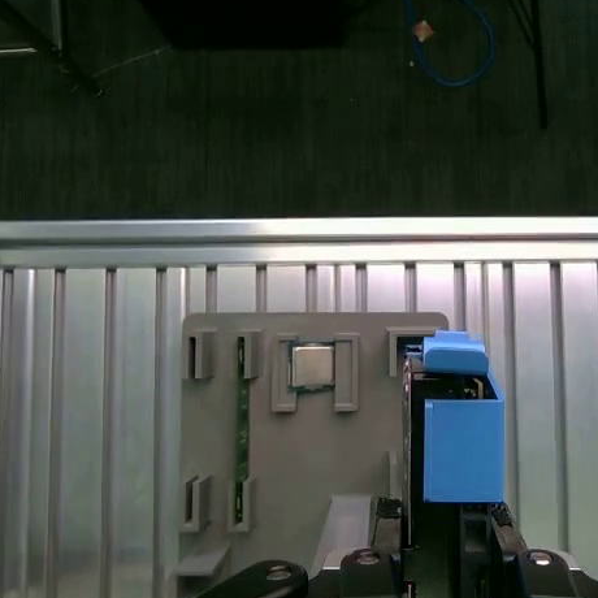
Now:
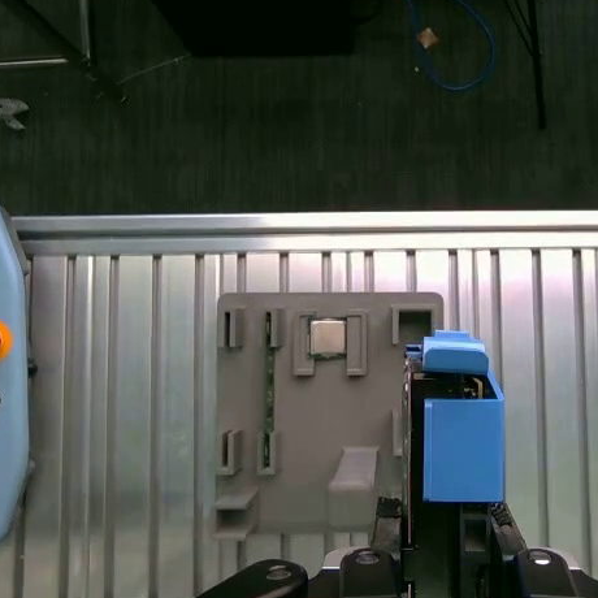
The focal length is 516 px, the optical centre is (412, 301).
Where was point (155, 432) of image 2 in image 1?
[107, 478]
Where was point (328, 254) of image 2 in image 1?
[313, 267]
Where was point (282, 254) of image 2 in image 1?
[259, 267]
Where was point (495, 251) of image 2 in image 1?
[509, 264]
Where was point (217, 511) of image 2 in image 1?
[179, 577]
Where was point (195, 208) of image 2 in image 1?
[176, 209]
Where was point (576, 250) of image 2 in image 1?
out of view
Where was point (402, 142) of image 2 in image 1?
[396, 140]
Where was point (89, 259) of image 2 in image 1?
[29, 272]
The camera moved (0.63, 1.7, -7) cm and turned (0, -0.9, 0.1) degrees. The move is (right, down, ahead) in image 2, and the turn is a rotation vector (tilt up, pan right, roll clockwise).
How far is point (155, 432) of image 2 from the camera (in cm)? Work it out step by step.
Same point in image 1: (107, 478)
Lens distortion: small
Corrected for the turn = (107, 478) rotated by (0, 0.9, -0.1) degrees = (118, 477)
Disparity in y = 477 - 432 = 45 px
Pixels from centre = 477 - 301 = 176 px
Depth = (focal length * move down - pixels from centre * move ahead) / disparity = (516 * 1.7 - 176 * (-7)) / 45 = (877.2 - (-1232)) / 45 = 2109.2 / 45 = 46.9 cm
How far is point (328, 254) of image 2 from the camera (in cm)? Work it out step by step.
Same point in image 1: (313, 267)
Lens distortion: small
Corrected for the turn = (313, 267) rotated by (0, 0.9, -0.1) degrees = (321, 267)
Disparity in y = 267 - 254 = 13 px
Pixels from centre = 267 - 301 = -34 px
Depth = (focal length * move down - pixels from centre * move ahead) / disparity = (516 * 1.7 - (-34) * (-7)) / 13 = (877.2 - 238) / 13 = 639.2 / 13 = 49.2 cm
